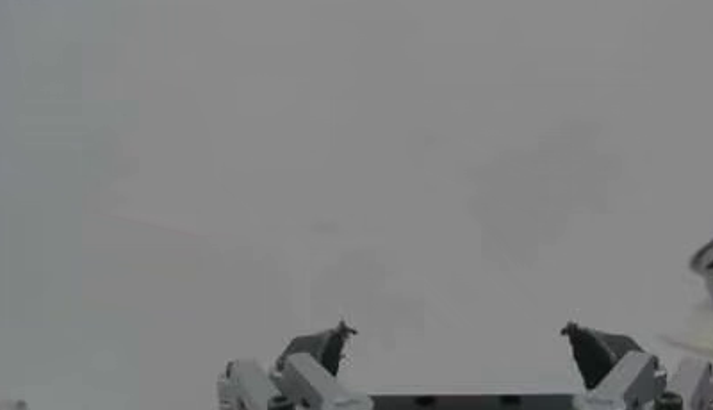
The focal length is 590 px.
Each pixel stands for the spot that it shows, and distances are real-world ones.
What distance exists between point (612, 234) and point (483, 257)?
147 millimetres

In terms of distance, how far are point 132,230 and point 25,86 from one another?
0.643 ft

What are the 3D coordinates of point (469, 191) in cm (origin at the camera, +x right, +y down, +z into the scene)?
(12.7, -1.5, 64.3)

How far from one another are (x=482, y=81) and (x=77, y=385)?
0.56 metres

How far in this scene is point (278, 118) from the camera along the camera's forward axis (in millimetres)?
664

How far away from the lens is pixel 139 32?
675 millimetres

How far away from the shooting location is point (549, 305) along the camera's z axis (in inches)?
24.89

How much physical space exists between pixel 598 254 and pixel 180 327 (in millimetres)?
470

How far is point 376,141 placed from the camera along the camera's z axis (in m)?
0.65

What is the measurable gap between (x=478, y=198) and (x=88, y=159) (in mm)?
432

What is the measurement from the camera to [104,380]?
0.68 metres

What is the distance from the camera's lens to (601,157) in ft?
2.07

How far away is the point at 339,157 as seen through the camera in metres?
0.66

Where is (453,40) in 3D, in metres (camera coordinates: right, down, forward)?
(0.110, -0.184, 0.647)

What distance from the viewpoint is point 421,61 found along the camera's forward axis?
2.132ft

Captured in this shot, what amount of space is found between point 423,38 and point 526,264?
27.7 centimetres

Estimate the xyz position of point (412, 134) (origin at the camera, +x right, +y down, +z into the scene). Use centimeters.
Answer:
(6.4, -7.8, 64.9)

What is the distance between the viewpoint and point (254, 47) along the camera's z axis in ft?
2.19
